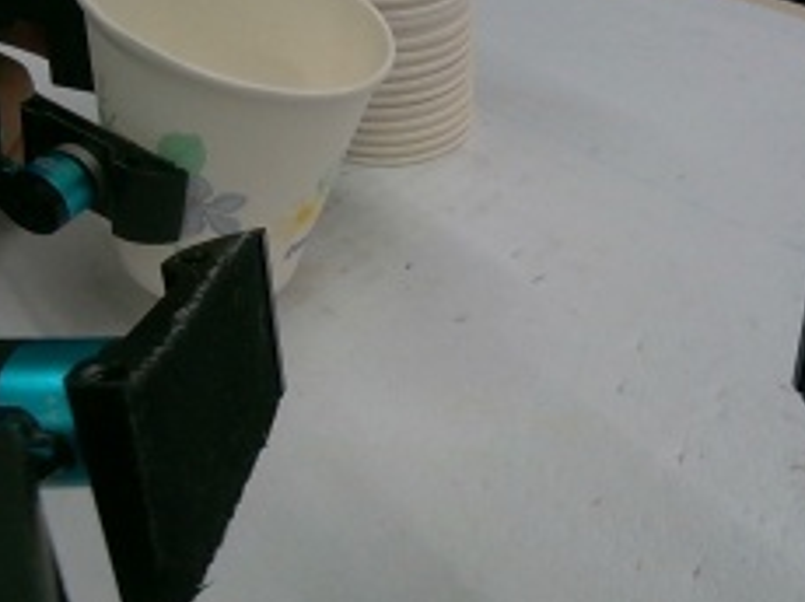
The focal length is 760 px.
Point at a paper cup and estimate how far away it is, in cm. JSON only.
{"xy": [239, 47], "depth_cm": 21.6}
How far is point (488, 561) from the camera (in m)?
0.181
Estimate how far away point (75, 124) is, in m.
0.177
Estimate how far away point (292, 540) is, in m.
0.184
